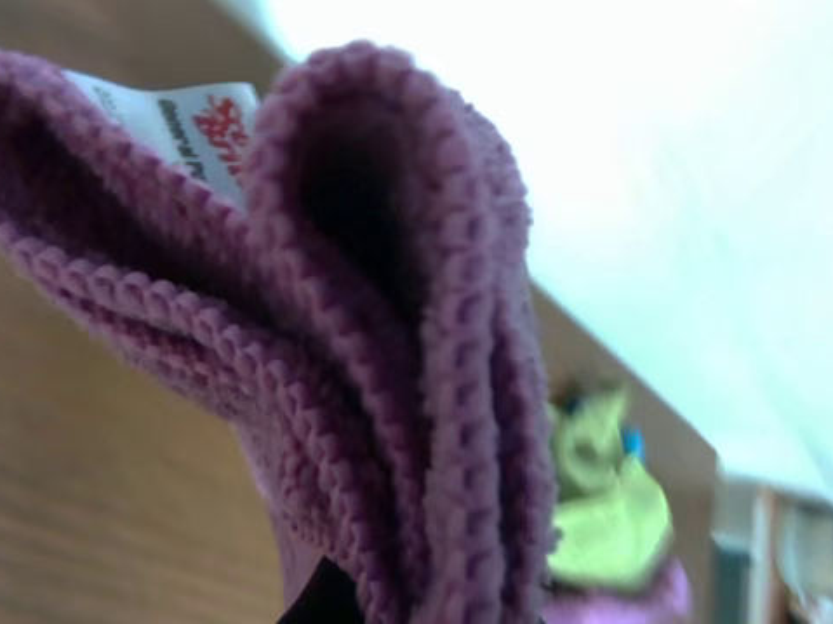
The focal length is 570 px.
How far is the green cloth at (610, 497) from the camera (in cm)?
52.3
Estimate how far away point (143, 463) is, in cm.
28.1
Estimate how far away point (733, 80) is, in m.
0.35
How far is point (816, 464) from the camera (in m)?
1.04
